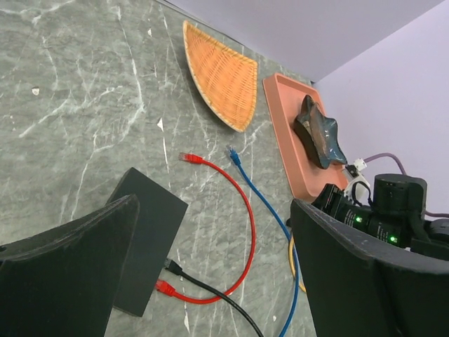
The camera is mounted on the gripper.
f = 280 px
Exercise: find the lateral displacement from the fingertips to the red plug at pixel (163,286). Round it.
left 7 centimeters

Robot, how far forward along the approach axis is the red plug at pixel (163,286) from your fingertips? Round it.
3 centimeters

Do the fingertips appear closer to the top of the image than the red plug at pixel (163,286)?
yes

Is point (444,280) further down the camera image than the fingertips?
yes

